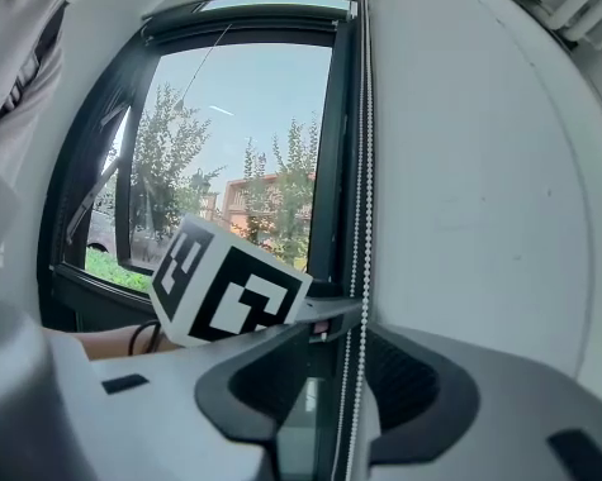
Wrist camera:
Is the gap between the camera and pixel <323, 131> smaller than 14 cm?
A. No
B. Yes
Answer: A. No
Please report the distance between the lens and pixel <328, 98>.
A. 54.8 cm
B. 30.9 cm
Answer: B. 30.9 cm
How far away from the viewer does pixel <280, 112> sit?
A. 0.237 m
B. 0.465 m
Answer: B. 0.465 m
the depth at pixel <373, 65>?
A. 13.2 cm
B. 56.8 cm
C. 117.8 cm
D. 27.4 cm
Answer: D. 27.4 cm
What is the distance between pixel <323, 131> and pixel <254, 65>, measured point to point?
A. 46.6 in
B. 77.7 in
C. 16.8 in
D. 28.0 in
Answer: C. 16.8 in
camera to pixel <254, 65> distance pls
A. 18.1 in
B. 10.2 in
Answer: A. 18.1 in
